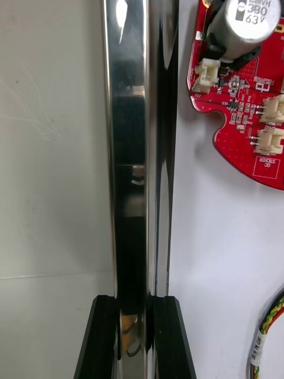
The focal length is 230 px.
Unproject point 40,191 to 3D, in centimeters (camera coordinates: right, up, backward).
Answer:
(-4.2, -0.1, -10.3)

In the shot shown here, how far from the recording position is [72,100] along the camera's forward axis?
9.2 cm

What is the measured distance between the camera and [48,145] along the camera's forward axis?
9.7 centimetres

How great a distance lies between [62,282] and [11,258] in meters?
0.028

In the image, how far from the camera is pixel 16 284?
11.7cm

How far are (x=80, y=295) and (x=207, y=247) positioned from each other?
0.226ft

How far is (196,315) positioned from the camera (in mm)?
124

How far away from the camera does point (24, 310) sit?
12.2cm

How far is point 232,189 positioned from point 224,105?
0.123 ft

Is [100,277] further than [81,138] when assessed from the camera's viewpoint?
Yes

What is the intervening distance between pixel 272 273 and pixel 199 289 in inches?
1.47

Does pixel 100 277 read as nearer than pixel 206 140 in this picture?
No

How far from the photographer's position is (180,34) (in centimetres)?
8.3

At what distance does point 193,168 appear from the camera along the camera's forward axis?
10.0cm

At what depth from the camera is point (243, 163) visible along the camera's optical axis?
8.8 cm

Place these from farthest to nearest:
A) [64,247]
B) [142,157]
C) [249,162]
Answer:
[64,247] → [249,162] → [142,157]

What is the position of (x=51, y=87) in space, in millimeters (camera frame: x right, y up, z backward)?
(-33, 40, -90)
